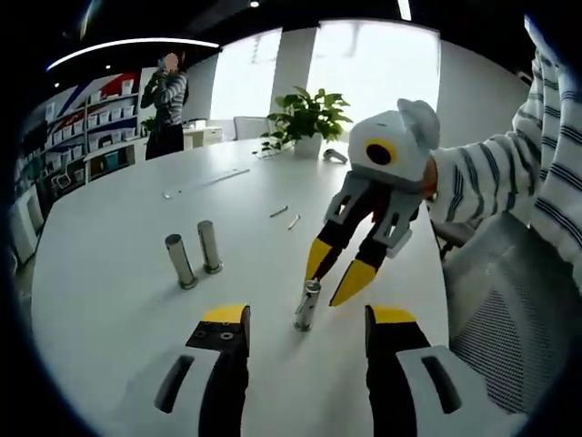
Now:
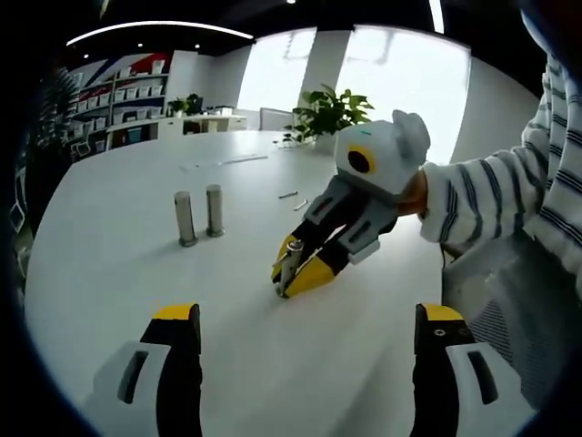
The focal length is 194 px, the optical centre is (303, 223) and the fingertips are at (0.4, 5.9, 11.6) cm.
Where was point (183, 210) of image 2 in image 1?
[178, 253]
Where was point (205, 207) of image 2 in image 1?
[199, 243]
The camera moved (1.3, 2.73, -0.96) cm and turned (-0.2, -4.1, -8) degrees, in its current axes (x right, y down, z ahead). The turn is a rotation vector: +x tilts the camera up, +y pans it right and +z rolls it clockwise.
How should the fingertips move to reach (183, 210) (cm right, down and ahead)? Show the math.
Same point in image 1: (178, 253)
Lens distortion: too large to triangulate
Depth ~ 18.4 cm
Right of the camera ~ -13.3 cm
Down from the camera ~ -1.5 cm
Offset = (right, down, depth) - fingertips = (-13.3, -1.5, 18.4) - (0.4, 5.9, 11.6) = (-13.7, -7.4, 6.8) cm
Would closing now pinch that exact spot? no
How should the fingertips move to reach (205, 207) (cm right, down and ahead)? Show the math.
Same point in image 1: (199, 243)
Lens distortion: too large to triangulate
Depth ~ 28.8 cm
Right of the camera ~ -16.1 cm
Down from the camera ~ -2.6 cm
Offset = (right, down, depth) - fingertips = (-16.1, -2.6, 28.8) - (0.4, 5.9, 11.6) = (-16.5, -8.5, 17.2) cm
Would closing now pinch that exact spot? no
